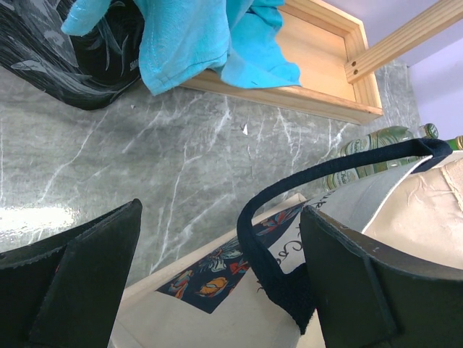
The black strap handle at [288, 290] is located 2.2 inches from the end effector's fingertips.
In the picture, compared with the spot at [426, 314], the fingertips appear higher.
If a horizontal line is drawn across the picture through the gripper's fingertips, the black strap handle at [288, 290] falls below it.
